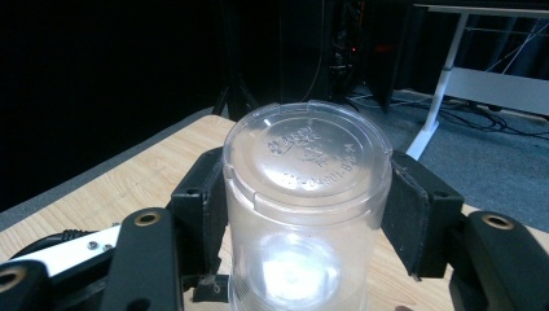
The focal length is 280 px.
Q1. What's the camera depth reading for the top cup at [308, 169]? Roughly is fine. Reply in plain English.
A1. In this image, the depth of the top cup at [308, 169] is roughly 81 mm.

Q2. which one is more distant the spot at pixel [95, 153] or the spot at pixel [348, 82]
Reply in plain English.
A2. Looking at the spot at pixel [95, 153] and the spot at pixel [348, 82], the one further back is the spot at pixel [348, 82].

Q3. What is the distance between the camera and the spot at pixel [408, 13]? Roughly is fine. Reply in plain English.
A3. The spot at pixel [408, 13] has a depth from the camera of 1315 mm.

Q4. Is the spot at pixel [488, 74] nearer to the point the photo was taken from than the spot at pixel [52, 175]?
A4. No.

